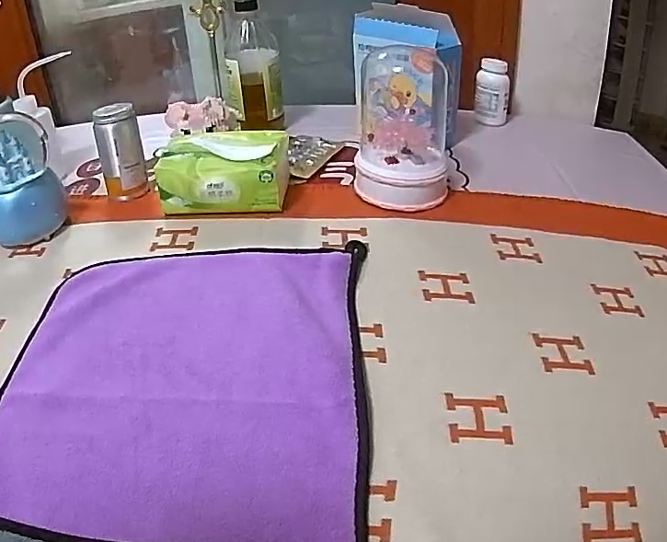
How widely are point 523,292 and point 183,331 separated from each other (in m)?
0.308

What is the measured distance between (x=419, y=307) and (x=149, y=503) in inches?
10.86

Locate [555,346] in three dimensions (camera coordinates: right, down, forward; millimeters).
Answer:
(189, 55, 449)

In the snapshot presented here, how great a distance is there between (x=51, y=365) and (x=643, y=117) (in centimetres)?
364.4

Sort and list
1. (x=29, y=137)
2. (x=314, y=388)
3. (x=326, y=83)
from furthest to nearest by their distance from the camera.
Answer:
(x=326, y=83)
(x=29, y=137)
(x=314, y=388)

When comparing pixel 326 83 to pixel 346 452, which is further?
pixel 326 83

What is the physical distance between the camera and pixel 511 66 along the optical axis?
863 millimetres

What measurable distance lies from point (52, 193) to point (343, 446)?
0.442 meters

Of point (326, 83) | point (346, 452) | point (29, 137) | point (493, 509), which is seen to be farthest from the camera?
point (326, 83)

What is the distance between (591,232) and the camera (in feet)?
1.978

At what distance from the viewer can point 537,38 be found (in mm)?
834

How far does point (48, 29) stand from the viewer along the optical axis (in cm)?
85.0

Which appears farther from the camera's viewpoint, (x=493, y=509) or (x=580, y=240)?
(x=580, y=240)

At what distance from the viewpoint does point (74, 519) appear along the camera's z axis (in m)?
0.304

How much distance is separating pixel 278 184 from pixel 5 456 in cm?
37.9

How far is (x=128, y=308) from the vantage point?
1.546ft

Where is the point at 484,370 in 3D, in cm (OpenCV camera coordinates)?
(11.9, 7.3, 42.6)

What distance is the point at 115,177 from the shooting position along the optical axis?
634 millimetres

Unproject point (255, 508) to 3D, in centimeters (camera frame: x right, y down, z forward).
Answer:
(-4.6, 14.5, 32.0)

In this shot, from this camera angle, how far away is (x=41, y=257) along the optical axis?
560mm

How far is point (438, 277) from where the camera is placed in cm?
52.1

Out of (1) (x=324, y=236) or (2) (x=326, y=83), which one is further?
(2) (x=326, y=83)

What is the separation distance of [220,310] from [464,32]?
654mm
